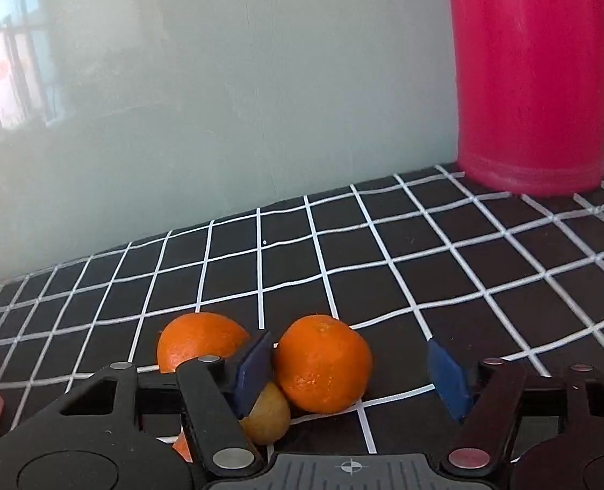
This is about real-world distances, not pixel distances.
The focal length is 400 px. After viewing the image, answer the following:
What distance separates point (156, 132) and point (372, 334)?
254 mm

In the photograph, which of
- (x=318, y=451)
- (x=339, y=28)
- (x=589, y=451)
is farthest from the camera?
(x=339, y=28)

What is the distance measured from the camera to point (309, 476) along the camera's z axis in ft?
0.187

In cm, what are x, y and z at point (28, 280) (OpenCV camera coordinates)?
(-25.6, 3.2, 30.9)

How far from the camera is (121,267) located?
0.289 meters

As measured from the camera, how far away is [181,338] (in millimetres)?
152

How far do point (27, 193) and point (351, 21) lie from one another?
1.126 feet

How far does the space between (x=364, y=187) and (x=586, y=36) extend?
212 mm

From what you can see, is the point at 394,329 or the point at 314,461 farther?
the point at 394,329

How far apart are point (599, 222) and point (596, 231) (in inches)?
0.46

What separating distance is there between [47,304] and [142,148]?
155mm

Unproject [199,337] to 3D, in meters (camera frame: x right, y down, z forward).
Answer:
(-0.041, 0.036, 0.152)

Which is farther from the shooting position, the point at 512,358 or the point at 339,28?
the point at 339,28

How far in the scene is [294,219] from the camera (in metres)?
0.295

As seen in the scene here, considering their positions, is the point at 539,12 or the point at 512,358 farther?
the point at 539,12

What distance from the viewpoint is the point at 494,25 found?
0.727 feet

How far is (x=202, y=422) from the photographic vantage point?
0.074 m

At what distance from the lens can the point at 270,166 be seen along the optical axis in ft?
1.151

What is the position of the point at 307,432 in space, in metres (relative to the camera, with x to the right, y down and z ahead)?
(0.000, 0.074, 0.148)

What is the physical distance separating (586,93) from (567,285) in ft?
0.497

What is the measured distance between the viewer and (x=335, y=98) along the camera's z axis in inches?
12.87

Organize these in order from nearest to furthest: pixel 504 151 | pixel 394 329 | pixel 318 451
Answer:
pixel 318 451 → pixel 394 329 → pixel 504 151

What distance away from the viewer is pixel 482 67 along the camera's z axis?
248mm
